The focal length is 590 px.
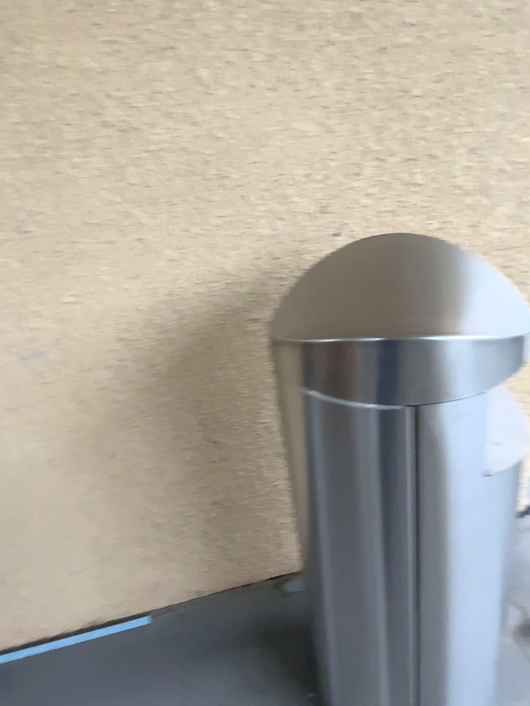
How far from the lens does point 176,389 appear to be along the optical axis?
1.37m

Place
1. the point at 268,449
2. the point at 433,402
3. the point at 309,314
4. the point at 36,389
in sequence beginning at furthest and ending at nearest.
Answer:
the point at 268,449, the point at 36,389, the point at 309,314, the point at 433,402

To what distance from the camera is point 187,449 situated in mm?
1459

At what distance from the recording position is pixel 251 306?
132cm

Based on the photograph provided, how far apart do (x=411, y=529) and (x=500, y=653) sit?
66cm

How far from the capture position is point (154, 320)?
1282 millimetres

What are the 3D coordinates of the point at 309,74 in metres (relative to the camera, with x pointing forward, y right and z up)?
(1.11, 0.09, 0.51)

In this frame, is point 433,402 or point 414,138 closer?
point 433,402

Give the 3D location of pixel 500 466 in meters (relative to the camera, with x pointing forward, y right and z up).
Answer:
(0.88, 0.35, -0.18)

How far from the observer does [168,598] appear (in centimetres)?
167

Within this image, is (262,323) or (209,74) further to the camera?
(262,323)

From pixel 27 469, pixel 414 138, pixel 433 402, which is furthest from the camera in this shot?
pixel 27 469

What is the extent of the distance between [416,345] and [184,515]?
1.02 meters

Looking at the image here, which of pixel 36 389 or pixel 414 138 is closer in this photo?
pixel 414 138

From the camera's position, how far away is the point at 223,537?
1.62 meters

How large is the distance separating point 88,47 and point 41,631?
4.88 feet

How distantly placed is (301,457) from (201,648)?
66cm

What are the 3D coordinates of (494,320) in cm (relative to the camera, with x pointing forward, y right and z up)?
(79, 31, 3)

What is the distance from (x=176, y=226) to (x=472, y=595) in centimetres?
87

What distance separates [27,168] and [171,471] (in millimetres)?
783

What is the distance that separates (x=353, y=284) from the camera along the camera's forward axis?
881 millimetres

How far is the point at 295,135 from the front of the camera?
1160 mm

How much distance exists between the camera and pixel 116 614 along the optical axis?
166 centimetres
